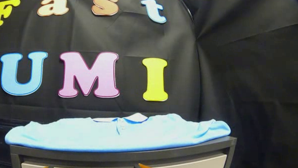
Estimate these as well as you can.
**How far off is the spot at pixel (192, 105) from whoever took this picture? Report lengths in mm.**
Estimated at 1057 millimetres.

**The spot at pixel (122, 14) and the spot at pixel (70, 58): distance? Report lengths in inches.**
Close to 20.8 inches.

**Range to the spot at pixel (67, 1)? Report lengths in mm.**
The depth is 954 millimetres.

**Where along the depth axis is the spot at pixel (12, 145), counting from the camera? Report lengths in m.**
Somewhere near 0.153 metres.

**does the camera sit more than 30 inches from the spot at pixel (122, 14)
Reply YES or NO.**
YES

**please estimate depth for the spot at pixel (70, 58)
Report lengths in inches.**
Roughly 34.8 inches.

